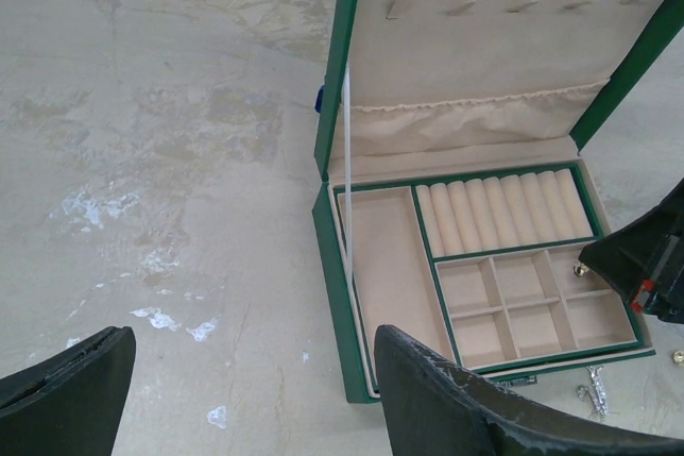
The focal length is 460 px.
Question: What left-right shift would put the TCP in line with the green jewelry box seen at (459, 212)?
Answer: Right: 15.5 centimetres.

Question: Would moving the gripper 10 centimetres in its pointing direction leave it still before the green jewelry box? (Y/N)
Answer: Y.

